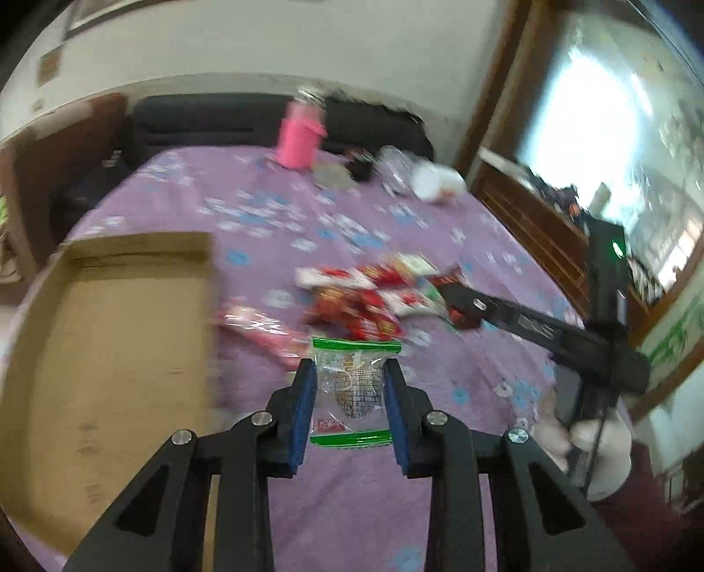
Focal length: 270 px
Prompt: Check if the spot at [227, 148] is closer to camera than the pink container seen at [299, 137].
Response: No.

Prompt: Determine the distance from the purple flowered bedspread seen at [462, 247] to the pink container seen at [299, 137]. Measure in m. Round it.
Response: Approx. 0.39 m.

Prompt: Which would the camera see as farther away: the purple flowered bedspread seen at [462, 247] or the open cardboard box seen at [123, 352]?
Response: The purple flowered bedspread.

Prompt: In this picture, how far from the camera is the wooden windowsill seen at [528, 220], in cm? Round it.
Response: Approx. 99 cm.

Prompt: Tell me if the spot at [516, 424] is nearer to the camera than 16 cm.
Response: No.

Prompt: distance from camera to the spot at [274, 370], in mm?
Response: Approx. 207 mm.

